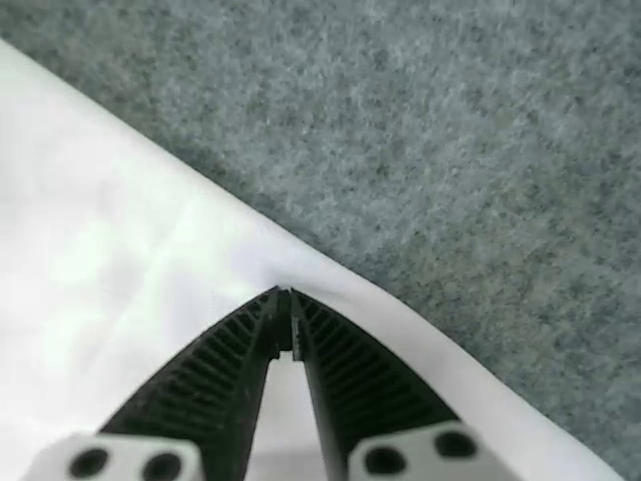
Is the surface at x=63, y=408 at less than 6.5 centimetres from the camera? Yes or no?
No.

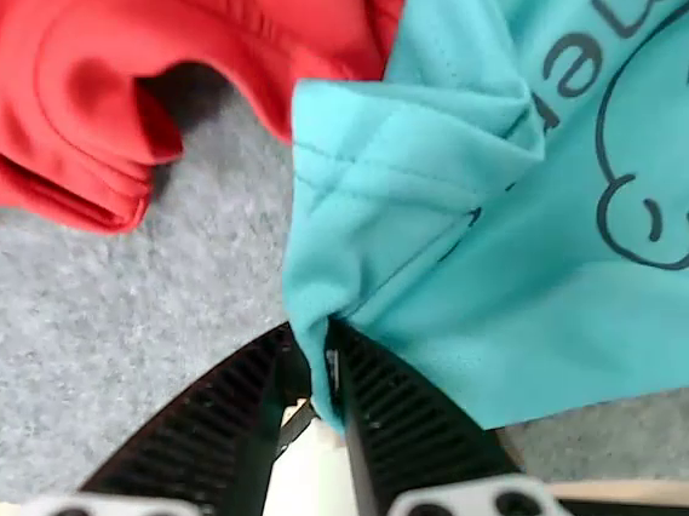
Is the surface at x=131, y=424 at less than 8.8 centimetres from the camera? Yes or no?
No.

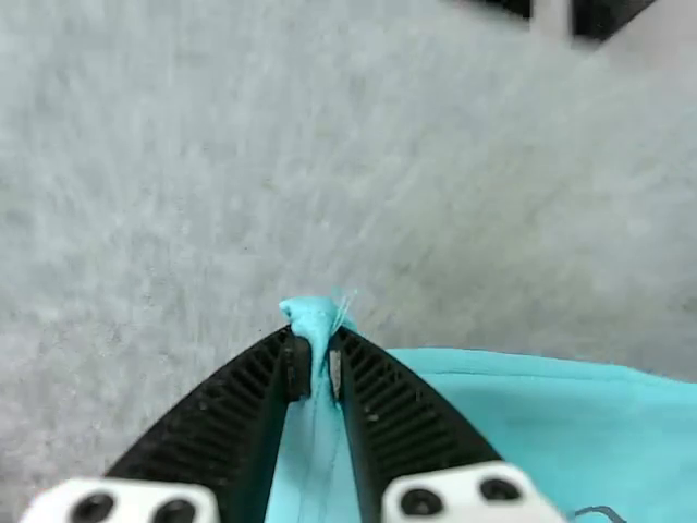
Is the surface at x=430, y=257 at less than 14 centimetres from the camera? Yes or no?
No.

